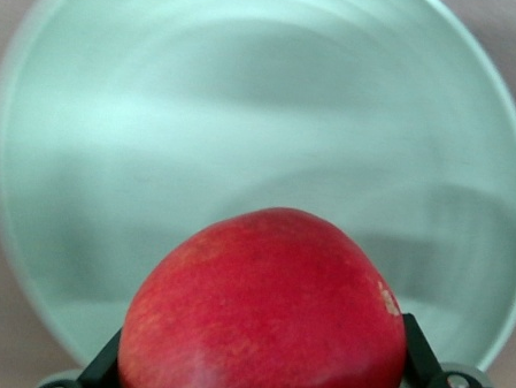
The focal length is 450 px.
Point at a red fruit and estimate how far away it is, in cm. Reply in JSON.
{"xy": [264, 336], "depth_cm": 10.5}
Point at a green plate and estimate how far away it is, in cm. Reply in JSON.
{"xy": [221, 68], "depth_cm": 18.5}
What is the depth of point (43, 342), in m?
0.256
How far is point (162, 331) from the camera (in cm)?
10.9
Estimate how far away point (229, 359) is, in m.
0.102
